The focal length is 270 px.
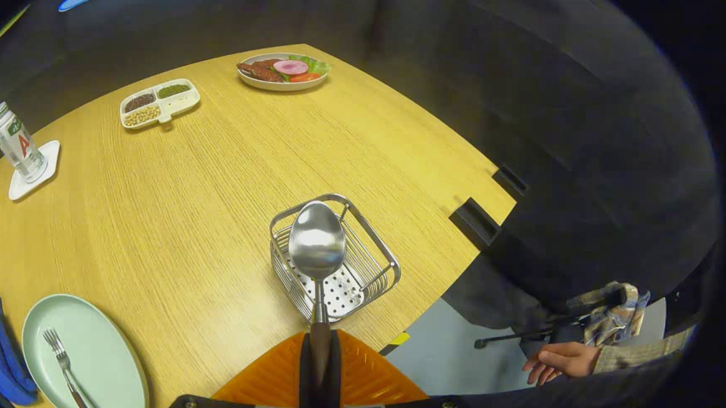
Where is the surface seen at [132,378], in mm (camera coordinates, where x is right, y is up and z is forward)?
(-213, -190, 123)

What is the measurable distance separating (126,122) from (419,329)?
133.6 centimetres

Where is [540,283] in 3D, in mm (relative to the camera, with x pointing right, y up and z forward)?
(974, -453, 1148)

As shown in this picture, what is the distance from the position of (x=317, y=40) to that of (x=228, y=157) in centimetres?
69.7

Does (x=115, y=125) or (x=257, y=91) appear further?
(x=257, y=91)

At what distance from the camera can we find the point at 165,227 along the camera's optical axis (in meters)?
0.252

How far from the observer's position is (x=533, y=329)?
121.9cm

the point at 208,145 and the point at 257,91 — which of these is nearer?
the point at 208,145

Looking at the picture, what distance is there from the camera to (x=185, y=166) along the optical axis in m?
0.313

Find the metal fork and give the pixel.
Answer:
[71,383]

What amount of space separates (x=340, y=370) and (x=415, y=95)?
0.928 meters

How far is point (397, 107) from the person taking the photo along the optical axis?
0.572 m

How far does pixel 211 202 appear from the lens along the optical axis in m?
0.293

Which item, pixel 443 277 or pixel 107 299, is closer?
pixel 107 299

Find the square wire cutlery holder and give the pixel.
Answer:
(369, 247)

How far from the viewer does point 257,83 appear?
45.8cm

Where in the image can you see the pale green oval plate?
(105, 351)

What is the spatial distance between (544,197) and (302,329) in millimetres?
948

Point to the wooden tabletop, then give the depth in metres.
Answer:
(185, 201), 0.282 metres

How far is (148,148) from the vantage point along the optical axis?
0.311 metres

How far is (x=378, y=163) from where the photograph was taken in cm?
42.1
